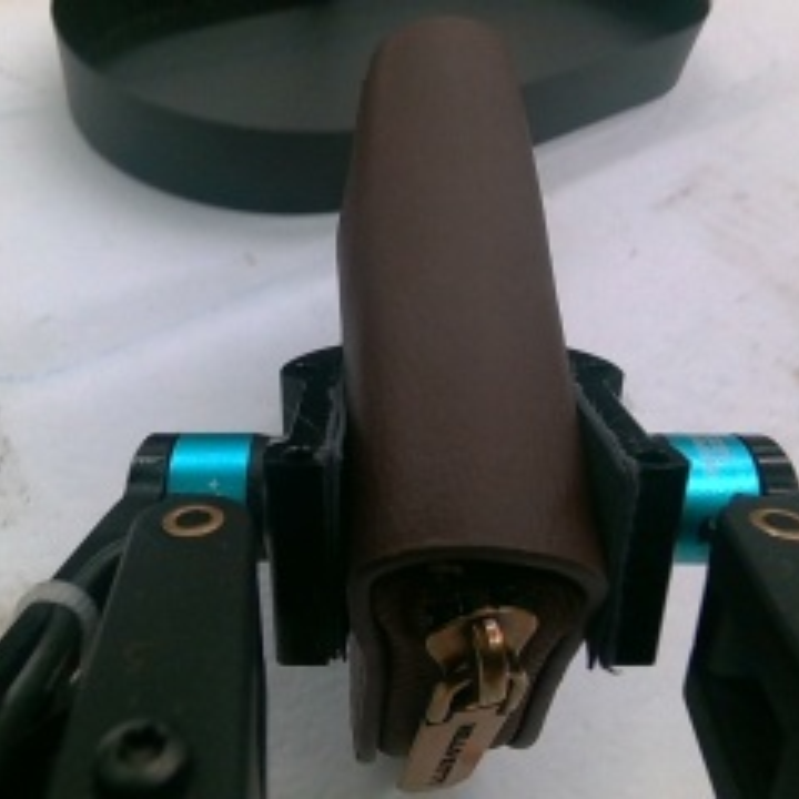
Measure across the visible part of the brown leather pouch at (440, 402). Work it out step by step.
True size ~ 2.9 cm
Endpoints: (349, 407), (575, 397)
Apparent size = sqrt((575 - 349)**2 + (407 - 397)**2) = 226 px
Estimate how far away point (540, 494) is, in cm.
8.2
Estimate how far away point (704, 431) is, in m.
0.197
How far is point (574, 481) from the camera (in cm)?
8.6
